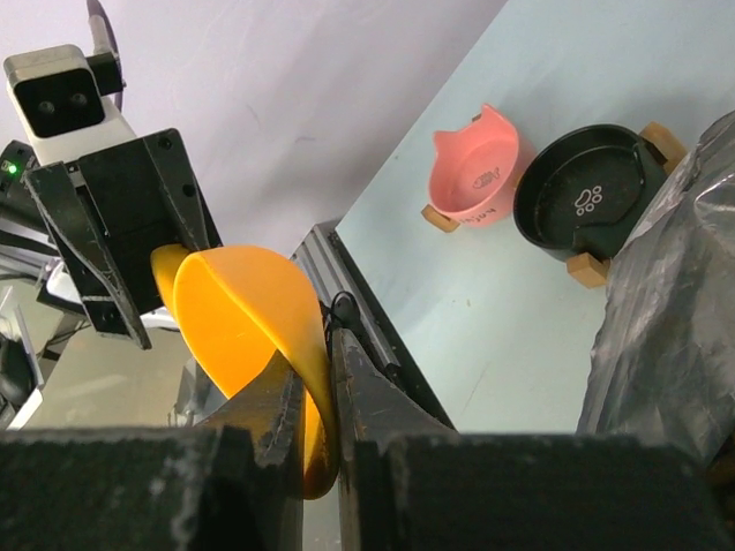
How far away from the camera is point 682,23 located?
1.714 ft

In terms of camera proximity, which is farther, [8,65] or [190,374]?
[190,374]

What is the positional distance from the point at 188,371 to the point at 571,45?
901 mm

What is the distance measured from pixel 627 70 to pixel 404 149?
0.34 meters

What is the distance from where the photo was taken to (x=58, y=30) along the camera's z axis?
0.61 meters

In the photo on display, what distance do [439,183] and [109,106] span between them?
42.3 centimetres

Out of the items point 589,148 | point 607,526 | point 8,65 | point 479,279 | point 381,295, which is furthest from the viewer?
point 381,295

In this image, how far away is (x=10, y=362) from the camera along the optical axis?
2.336ft

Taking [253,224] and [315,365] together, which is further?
[253,224]

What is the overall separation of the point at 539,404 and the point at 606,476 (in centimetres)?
47.9

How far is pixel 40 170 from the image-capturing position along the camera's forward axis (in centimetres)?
25.4

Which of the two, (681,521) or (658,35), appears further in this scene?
(658,35)

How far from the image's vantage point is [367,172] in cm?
89.2

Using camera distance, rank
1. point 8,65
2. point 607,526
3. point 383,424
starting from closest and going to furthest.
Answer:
point 607,526
point 383,424
point 8,65

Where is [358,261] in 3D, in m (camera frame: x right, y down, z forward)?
(-0.016, -0.023, 0.783)

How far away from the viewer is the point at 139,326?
245 millimetres

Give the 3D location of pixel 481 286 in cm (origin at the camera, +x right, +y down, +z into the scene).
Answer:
(12.9, 1.3, 58.1)

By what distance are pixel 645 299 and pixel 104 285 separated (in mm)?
257

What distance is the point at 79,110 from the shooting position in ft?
0.91

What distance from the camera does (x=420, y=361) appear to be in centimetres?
60.8

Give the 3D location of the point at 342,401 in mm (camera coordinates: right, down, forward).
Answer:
(-5, 23, 92)

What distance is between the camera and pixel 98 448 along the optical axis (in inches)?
1.28

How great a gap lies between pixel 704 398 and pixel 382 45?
716mm
